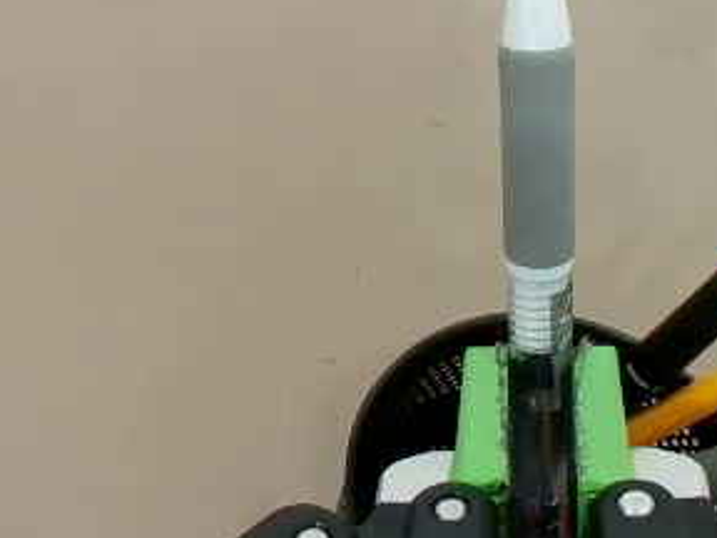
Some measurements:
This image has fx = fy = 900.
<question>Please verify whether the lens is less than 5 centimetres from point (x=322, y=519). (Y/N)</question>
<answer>N</answer>
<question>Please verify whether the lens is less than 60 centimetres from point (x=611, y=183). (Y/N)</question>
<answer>Y</answer>
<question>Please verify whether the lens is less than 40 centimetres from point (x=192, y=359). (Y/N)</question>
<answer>Y</answer>
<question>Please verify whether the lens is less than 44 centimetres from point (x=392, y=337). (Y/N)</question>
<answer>Y</answer>
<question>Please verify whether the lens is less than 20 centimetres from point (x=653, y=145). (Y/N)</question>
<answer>N</answer>
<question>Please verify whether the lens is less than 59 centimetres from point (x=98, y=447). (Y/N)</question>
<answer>Y</answer>
